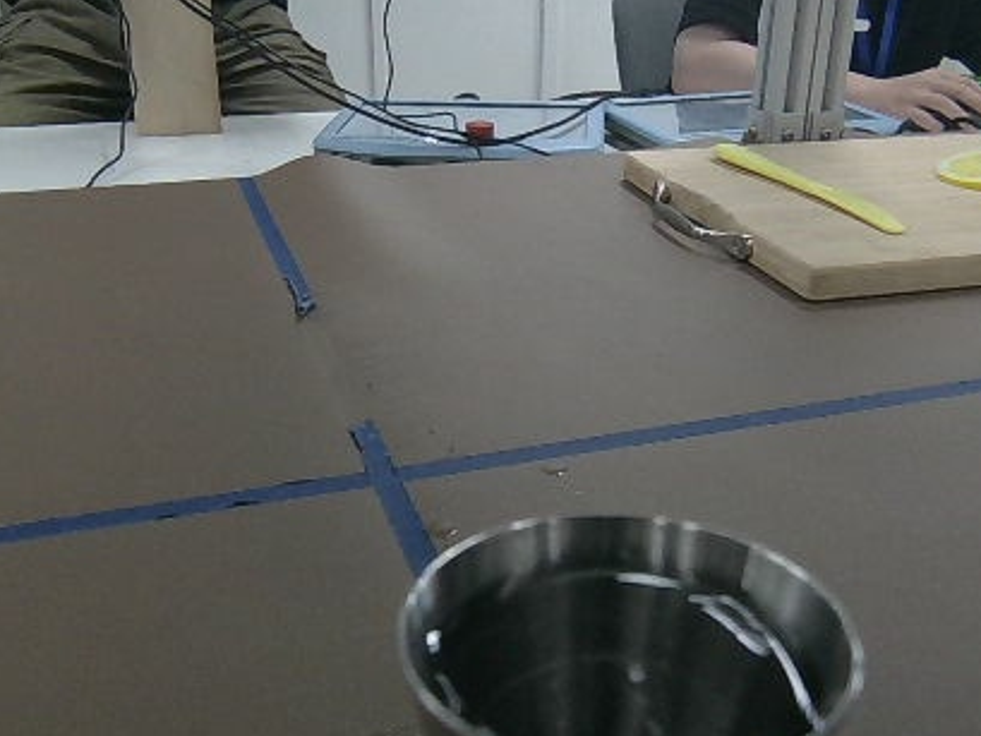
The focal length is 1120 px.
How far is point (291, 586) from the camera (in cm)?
32.3
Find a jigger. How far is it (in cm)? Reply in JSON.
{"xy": [632, 682], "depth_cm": 19.3}
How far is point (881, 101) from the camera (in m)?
1.379
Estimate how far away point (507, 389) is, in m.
0.444
